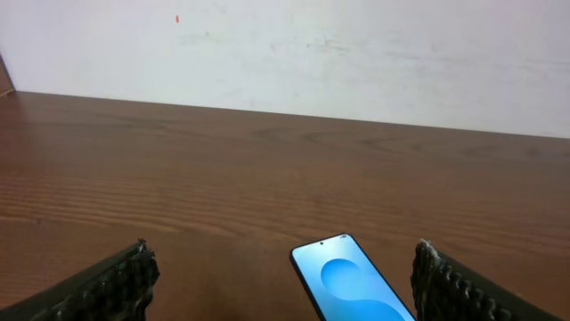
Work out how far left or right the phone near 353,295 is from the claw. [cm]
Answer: 6.0 to the right
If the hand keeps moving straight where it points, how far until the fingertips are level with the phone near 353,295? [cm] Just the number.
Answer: 11.0
